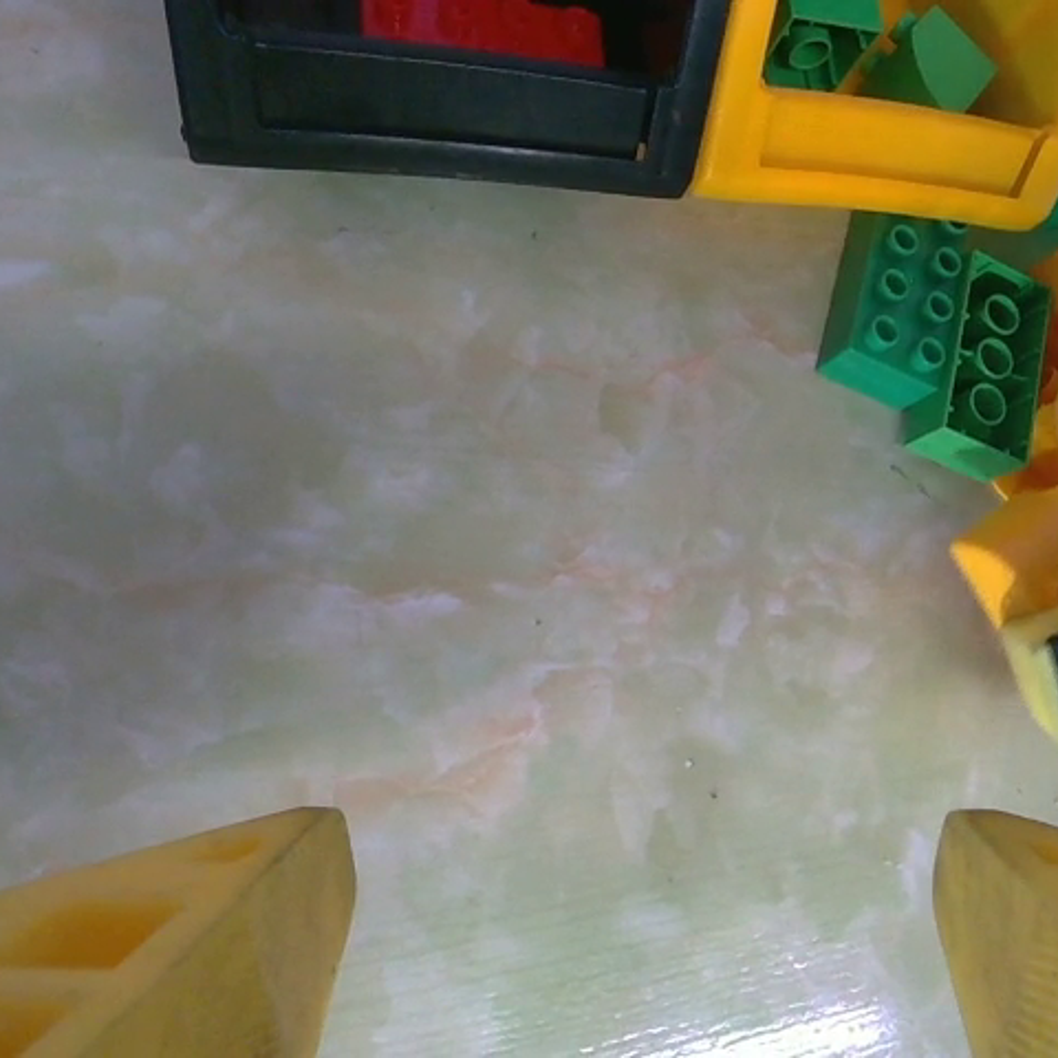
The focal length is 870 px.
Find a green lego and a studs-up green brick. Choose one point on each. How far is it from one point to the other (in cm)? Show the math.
Green lego: at (821, 38), depth ≈ 25.7 cm
Studs-up green brick: at (900, 287), depth ≈ 25.6 cm
Offset in the image plane ≈ 7.9 cm
Depth offset = 25.7 − 25.6 = 0.1 cm
Straight-line distance = √(offset in the image plane² + depth offset²) = √(7.9² + 0.1²) = 7.9 cm
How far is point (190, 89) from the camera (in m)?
0.180
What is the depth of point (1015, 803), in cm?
25.8
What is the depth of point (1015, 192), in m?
0.259
